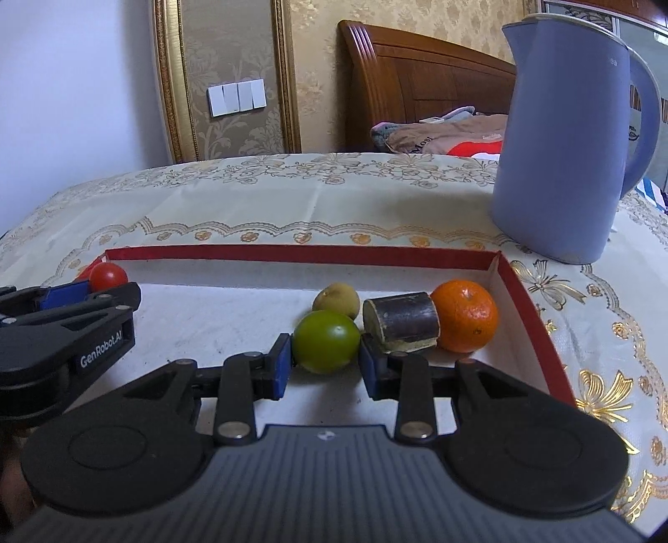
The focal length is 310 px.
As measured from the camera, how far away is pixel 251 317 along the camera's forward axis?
0.666 feet

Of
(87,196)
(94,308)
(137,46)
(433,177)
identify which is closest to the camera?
(94,308)

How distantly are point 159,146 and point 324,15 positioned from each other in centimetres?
73.0

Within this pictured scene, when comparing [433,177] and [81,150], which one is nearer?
[433,177]

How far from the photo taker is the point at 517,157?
0.249 metres

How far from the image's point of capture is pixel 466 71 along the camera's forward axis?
4.169ft

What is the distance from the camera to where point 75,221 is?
383 mm

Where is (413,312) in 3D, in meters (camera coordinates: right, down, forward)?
(0.041, 0.022, 0.140)

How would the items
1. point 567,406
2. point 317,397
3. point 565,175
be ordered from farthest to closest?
point 565,175 > point 317,397 > point 567,406

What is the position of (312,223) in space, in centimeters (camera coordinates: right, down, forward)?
(-1.3, -4.0, 30.7)

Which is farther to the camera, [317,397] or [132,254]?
[132,254]

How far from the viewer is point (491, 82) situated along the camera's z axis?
1.428 metres

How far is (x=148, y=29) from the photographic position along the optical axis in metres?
0.593

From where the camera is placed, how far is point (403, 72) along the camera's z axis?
3.419 feet

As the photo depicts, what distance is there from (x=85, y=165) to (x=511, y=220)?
99.8cm

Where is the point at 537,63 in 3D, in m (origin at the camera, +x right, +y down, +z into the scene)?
(0.191, -0.181, 0.186)

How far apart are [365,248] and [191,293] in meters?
0.136

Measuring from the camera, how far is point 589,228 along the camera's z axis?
0.704 ft

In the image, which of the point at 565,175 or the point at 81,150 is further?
the point at 81,150

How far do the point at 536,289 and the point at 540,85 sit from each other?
18.3cm

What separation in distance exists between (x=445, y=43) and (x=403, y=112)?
564 mm

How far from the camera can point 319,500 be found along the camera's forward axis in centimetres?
3.9

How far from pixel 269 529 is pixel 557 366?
0.150 m
